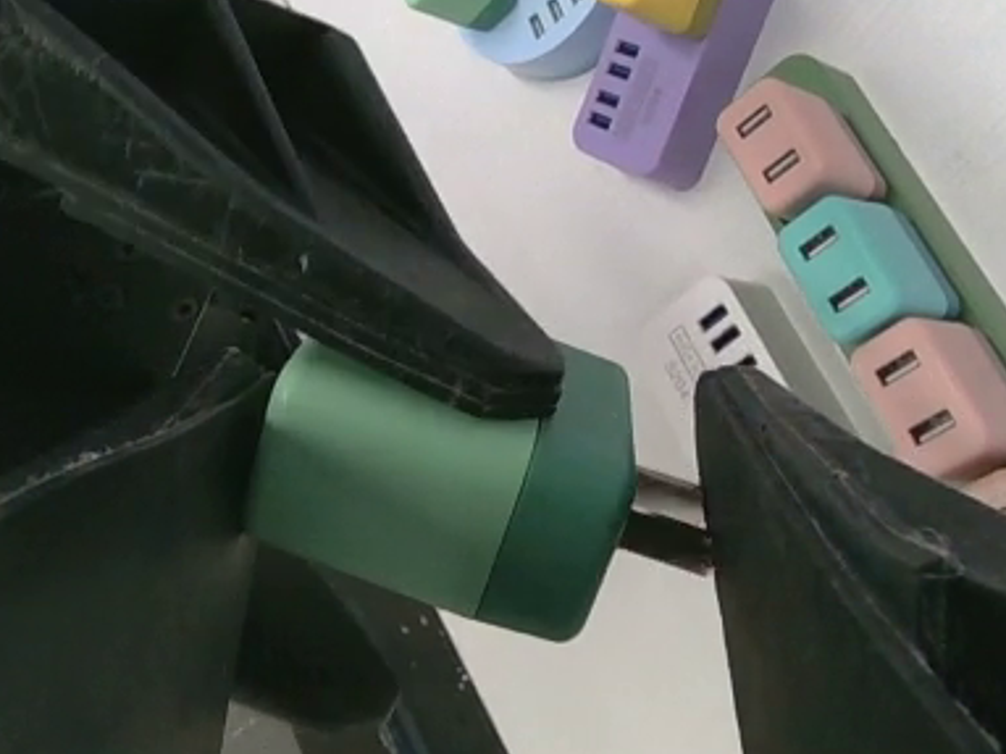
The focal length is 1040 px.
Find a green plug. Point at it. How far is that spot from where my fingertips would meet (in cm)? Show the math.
Where the fingertips would meet: pixel (488, 365), depth ≈ 14.9 cm
Green plug: pixel (421, 495), depth ≈ 11.7 cm
Forward = object depth - fingertip depth = 11.7 - 14.9 = -3.2 cm
Right of the fingertips ≈ -0.7 cm
Down from the fingertips ≈ 1.1 cm
Total distance = √(forward² + right² + down²) = √((-3.2)² + (-0.7)² + 1.1²) = 3.5 cm
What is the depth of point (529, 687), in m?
0.452
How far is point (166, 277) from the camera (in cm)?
17.1
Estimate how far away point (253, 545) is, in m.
0.119
